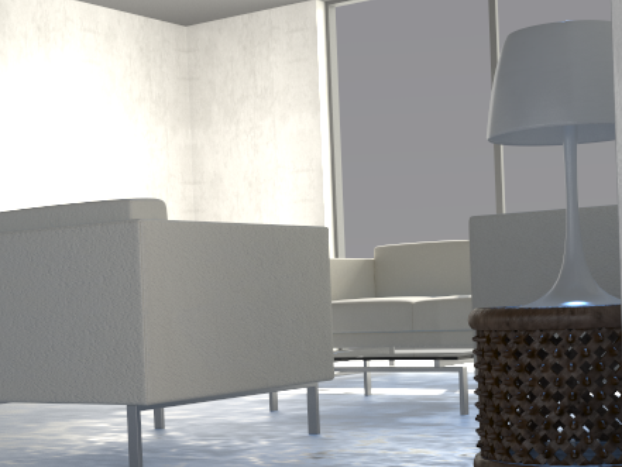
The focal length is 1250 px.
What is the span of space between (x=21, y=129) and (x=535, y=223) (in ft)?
18.3

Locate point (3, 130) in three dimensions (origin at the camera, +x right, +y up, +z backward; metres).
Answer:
(-1.97, 0.66, -8.05)

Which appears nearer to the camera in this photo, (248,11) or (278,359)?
(278,359)

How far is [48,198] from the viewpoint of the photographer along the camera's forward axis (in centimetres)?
833

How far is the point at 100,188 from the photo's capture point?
28.7 feet

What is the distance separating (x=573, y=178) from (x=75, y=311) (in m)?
1.23

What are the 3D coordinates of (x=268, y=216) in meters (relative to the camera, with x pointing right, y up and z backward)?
(-0.31, 0.12, -9.16)

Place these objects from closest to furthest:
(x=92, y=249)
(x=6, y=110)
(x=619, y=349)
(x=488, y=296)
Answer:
(x=619, y=349) → (x=92, y=249) → (x=488, y=296) → (x=6, y=110)

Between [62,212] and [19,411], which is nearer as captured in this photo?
[62,212]

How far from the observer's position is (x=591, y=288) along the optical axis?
261 centimetres

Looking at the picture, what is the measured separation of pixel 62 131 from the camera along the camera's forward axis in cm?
848

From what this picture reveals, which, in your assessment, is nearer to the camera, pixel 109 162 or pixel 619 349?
pixel 619 349

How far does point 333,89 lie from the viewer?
29.6 feet

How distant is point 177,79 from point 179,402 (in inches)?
262

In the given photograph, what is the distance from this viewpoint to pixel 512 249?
3.25 m

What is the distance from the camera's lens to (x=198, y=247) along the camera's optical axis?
309 centimetres

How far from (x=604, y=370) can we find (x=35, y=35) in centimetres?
656

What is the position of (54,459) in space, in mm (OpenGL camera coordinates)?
(-668, -586, -3209)

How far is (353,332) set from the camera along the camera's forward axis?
5.90 m

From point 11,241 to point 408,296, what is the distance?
10.1ft

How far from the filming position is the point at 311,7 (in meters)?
8.99

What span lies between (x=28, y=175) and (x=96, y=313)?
540cm

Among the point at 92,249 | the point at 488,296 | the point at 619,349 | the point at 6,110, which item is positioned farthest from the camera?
the point at 6,110
